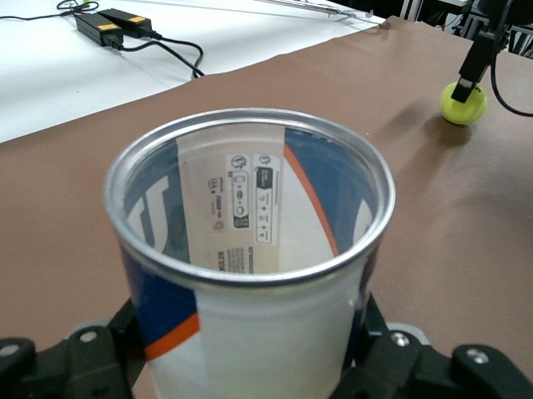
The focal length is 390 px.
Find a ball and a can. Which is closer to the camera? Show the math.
Ball: pixel (465, 107), depth ≈ 57.9 cm
Can: pixel (253, 250), depth ≈ 18.3 cm
Compare the depths: 18.3 < 57.9
Closer: can
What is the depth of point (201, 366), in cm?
10.7
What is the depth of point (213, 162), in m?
0.159
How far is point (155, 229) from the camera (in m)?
0.145
